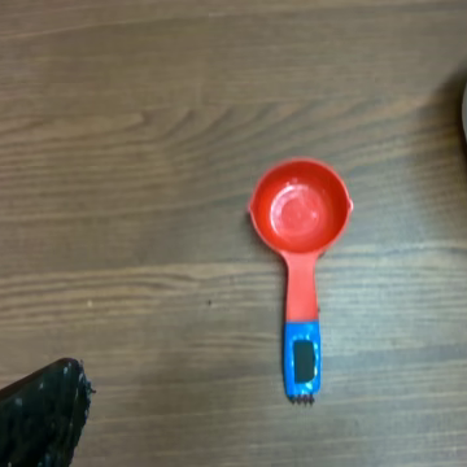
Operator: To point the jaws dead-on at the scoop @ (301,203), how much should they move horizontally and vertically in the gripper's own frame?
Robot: Right by 0.6 centimetres, down by 3.7 centimetres
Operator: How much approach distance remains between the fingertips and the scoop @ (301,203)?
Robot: About 20.1 centimetres
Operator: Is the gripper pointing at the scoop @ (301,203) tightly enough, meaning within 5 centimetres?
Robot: Yep
